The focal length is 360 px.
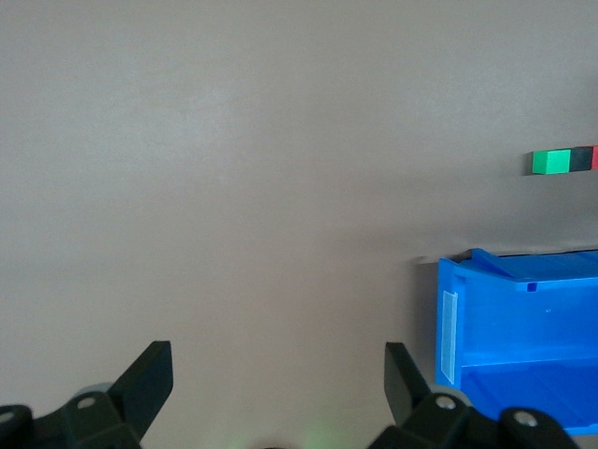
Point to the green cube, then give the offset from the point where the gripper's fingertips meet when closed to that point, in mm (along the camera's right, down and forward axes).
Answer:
(550, 161), offset (392, -165, 386)

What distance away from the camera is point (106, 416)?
3.94 inches

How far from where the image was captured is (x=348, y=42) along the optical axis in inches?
21.13

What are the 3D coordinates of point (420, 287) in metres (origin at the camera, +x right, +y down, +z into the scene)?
(0.204, 0.101, 0.619)

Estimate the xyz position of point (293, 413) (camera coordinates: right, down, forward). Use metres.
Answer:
(-0.015, 0.344, 0.669)

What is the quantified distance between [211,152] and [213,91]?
91mm

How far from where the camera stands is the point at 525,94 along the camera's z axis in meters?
0.56

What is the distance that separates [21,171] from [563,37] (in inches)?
34.01

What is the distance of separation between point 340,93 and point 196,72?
220 millimetres

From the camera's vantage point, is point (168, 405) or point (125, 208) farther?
point (168, 405)

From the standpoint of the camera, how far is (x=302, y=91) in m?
0.55

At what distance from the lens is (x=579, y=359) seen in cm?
64.8

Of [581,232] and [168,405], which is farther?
[168,405]

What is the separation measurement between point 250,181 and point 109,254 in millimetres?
270

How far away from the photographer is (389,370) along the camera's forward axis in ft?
0.48

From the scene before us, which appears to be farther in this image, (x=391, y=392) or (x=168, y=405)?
(x=168, y=405)

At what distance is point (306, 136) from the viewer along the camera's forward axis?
56.6 centimetres

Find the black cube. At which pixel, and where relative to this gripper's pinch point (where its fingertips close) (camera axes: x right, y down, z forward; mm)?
[581,159], offset (442, -168, 389)

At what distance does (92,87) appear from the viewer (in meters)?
0.55
